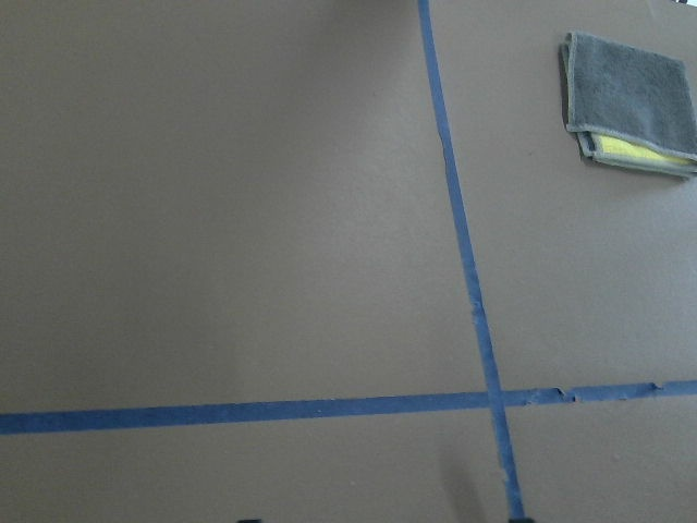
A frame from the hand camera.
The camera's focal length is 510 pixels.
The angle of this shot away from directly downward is 26°.
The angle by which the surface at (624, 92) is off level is 2°.
